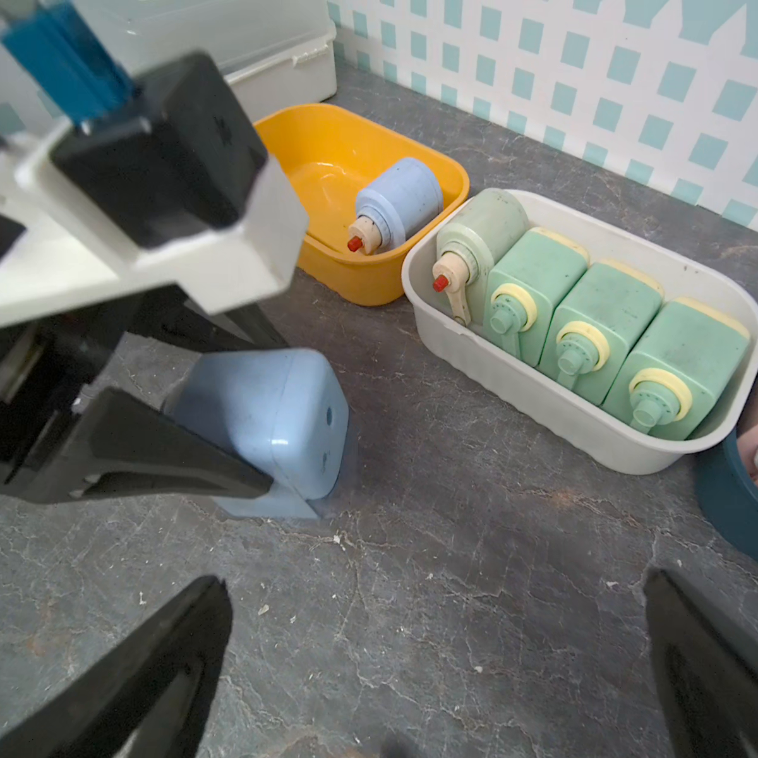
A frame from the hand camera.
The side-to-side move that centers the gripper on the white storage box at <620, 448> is 11.7 cm to the right.
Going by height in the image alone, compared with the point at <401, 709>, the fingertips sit higher.
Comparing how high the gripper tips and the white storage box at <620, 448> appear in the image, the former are lower.
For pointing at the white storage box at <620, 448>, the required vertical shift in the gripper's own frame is down.
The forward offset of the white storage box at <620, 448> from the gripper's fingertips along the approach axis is 15.7 cm.
